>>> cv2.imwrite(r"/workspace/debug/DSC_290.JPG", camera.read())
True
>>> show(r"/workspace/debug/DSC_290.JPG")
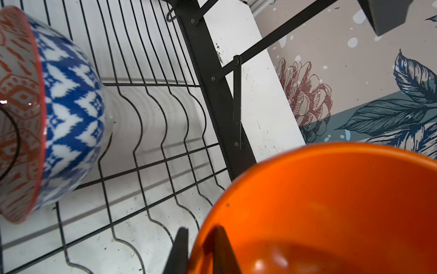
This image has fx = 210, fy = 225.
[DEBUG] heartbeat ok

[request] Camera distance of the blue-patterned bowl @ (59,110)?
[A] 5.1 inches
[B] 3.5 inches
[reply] [B] 3.5 inches
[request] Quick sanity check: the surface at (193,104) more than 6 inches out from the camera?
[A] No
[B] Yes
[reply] [B] Yes
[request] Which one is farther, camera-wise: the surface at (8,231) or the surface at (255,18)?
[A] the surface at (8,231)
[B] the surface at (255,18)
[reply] [B] the surface at (255,18)
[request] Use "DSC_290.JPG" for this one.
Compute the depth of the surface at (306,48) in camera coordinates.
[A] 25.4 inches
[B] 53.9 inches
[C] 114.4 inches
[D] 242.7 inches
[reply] [A] 25.4 inches
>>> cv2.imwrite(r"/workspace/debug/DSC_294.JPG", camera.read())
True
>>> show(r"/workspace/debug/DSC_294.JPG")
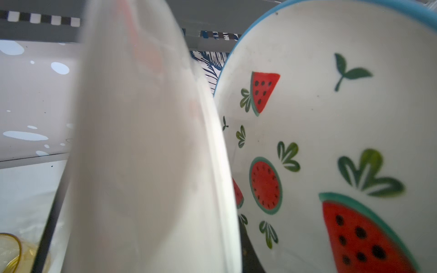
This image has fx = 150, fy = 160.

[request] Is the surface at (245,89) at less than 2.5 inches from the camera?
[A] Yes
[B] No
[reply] [B] No
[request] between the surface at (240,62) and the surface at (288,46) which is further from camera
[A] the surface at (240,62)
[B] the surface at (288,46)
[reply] [A] the surface at (240,62)
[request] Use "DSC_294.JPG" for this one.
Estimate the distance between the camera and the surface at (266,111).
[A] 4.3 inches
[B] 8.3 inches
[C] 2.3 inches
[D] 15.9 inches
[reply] [A] 4.3 inches
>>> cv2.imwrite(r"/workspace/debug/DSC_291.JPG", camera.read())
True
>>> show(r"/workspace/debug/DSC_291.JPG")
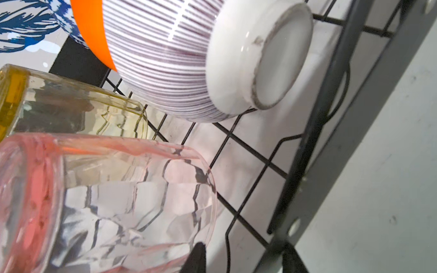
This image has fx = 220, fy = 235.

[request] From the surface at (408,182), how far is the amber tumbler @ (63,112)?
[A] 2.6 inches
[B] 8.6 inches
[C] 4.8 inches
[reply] [B] 8.6 inches
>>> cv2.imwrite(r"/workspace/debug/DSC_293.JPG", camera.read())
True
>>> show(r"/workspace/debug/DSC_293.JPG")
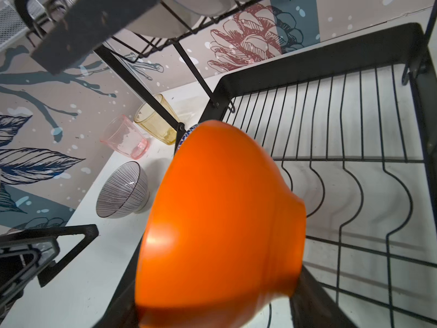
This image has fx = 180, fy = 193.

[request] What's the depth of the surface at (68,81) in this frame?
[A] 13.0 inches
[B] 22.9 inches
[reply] [B] 22.9 inches
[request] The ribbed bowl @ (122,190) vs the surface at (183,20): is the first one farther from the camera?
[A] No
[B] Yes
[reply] [B] Yes
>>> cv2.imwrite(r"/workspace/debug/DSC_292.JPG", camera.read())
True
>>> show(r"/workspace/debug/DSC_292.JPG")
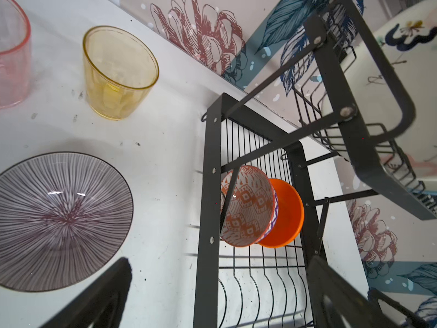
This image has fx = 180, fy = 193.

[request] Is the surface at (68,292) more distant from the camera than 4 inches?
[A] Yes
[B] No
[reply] [A] Yes
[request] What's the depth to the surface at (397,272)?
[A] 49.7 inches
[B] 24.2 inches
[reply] [B] 24.2 inches
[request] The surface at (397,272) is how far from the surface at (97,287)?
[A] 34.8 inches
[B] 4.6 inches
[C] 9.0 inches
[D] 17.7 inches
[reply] [A] 34.8 inches
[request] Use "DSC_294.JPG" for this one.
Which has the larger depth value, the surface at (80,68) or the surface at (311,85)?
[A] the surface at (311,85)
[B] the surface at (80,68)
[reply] [B] the surface at (80,68)
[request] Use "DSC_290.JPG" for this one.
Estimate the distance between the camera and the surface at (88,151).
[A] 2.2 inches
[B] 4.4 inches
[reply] [B] 4.4 inches
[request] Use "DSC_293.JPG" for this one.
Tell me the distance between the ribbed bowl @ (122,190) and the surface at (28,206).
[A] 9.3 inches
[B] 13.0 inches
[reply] [B] 13.0 inches
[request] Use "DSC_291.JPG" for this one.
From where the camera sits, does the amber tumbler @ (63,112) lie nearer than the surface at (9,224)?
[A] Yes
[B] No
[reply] [B] No
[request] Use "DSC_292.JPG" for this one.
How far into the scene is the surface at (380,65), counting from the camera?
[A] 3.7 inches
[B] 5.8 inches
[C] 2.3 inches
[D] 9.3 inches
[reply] [B] 5.8 inches
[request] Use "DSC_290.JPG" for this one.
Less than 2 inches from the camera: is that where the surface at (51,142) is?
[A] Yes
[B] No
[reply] [B] No
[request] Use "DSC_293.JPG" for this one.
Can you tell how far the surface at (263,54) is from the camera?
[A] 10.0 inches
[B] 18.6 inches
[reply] [B] 18.6 inches
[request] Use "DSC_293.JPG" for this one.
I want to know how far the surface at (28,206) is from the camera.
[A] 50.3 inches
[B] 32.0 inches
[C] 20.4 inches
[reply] [C] 20.4 inches
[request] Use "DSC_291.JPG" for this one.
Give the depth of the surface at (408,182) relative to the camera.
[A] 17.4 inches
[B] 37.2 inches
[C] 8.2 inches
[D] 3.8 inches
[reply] [D] 3.8 inches
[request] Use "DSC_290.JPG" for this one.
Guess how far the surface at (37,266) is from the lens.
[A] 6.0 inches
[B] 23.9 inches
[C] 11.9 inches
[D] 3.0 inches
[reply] [A] 6.0 inches
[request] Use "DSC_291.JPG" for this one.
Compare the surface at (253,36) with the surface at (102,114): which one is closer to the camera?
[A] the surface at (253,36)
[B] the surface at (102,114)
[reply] [A] the surface at (253,36)
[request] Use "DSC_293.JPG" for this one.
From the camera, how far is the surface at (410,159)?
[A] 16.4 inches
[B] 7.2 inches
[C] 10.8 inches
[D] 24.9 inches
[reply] [B] 7.2 inches
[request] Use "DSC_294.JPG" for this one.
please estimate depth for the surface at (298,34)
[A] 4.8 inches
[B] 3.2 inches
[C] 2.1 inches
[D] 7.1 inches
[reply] [B] 3.2 inches
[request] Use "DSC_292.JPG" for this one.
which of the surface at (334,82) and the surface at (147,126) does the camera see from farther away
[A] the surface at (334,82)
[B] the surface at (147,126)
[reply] [B] the surface at (147,126)
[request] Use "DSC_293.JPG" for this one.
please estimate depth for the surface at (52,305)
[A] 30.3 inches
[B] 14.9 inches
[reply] [B] 14.9 inches
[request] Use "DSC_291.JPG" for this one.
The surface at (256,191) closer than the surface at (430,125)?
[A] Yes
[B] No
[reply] [B] No
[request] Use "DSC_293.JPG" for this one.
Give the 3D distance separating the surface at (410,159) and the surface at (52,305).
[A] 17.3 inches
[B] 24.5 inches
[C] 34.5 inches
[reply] [B] 24.5 inches
